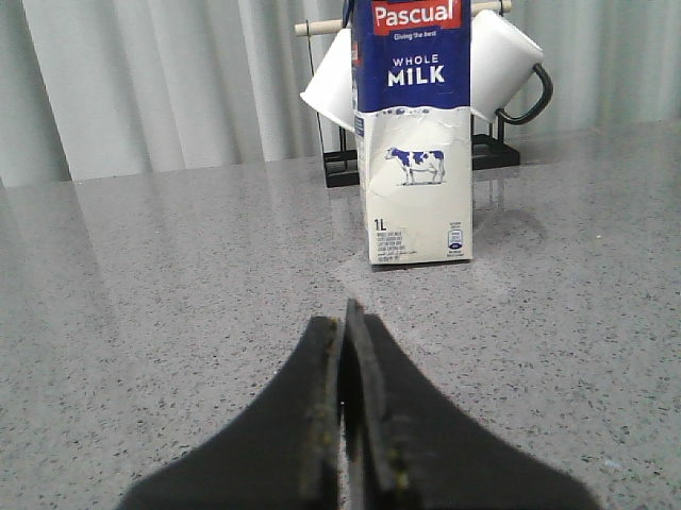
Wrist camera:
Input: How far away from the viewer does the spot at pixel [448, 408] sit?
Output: About 78 mm.
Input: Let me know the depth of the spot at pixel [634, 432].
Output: About 210 mm.
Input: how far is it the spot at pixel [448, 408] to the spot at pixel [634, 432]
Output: About 175 mm.
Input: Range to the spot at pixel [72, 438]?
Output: About 244 mm.
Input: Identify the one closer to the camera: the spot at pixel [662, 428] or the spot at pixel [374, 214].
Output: The spot at pixel [662, 428].
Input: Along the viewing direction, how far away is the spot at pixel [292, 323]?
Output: About 321 mm.
